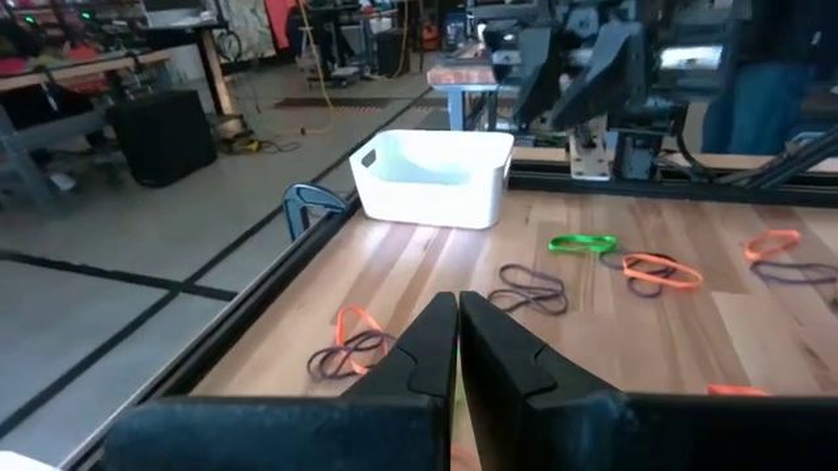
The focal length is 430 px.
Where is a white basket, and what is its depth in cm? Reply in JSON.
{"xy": [464, 162], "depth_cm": 61.9}
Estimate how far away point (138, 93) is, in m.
3.323
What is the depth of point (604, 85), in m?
0.281
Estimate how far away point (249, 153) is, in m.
3.602
